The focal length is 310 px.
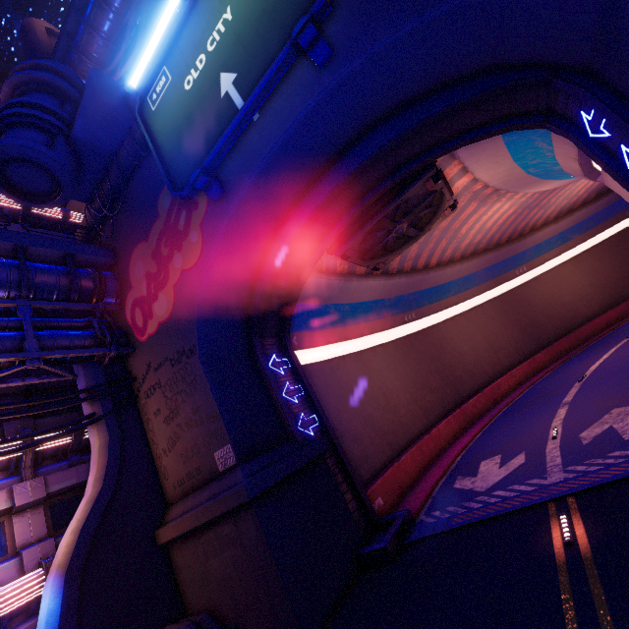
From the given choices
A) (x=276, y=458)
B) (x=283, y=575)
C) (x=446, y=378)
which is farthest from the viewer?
(x=446, y=378)

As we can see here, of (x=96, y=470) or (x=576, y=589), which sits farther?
(x=96, y=470)

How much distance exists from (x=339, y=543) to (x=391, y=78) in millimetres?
14276

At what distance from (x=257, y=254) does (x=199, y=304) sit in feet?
10.1

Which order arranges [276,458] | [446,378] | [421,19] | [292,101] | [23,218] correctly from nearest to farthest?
[421,19], [292,101], [276,458], [23,218], [446,378]

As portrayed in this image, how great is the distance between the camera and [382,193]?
12.9m

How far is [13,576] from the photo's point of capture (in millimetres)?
10352

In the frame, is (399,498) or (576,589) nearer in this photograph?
(576,589)

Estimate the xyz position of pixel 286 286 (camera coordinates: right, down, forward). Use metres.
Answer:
(-1.29, -1.29, 14.45)

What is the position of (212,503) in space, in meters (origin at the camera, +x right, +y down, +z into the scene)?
(-3.08, 5.72, 9.51)

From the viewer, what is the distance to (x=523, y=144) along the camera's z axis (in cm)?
1249

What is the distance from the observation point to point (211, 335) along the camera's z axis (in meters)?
11.8

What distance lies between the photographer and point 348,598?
912 centimetres

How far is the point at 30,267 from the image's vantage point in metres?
11.9

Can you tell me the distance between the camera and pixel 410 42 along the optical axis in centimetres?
779

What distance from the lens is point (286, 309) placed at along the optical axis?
49.3ft

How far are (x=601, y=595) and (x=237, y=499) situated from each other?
790 centimetres

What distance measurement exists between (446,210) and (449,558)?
47.6 feet

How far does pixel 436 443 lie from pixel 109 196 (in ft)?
71.9

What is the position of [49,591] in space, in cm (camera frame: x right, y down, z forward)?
(-734, 766, 871)

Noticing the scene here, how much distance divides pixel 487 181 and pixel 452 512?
14972 mm

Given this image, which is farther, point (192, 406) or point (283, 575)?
point (192, 406)

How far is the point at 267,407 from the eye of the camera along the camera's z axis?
39.9 feet
